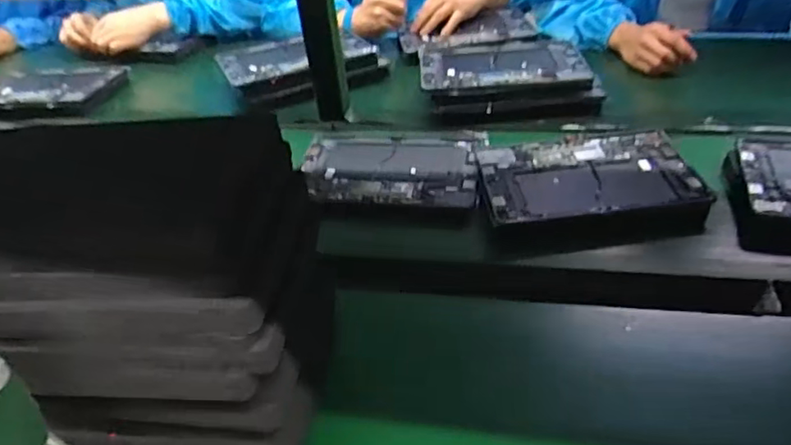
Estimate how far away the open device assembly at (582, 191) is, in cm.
76.4
